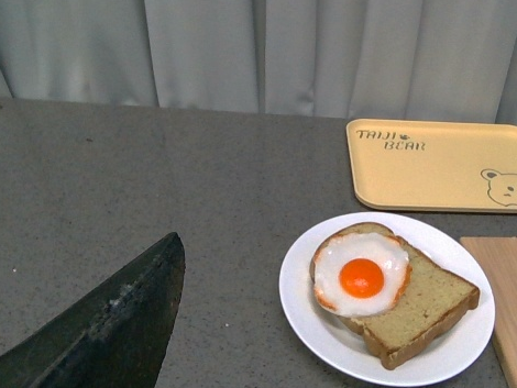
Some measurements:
How far would my fingertips travel in a straight line to get to the plate at pixel (452, 352) (centimeters)? Digits only.
30.9
